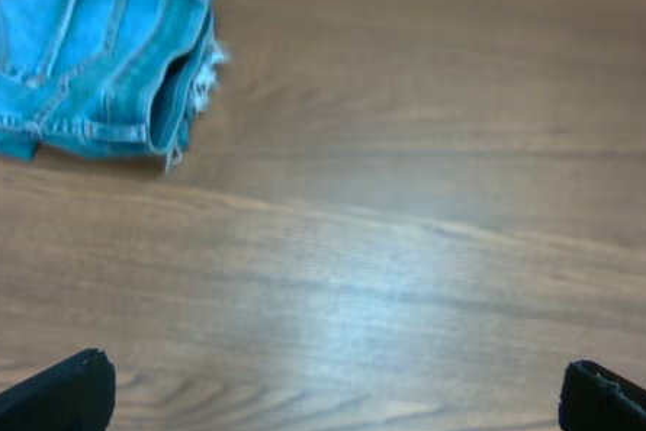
wrist-cam fingertip alignment to the denim shorts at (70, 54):
left: 9.1in and up: 0.6in
tool tip to the denim shorts along axis:
13.6in
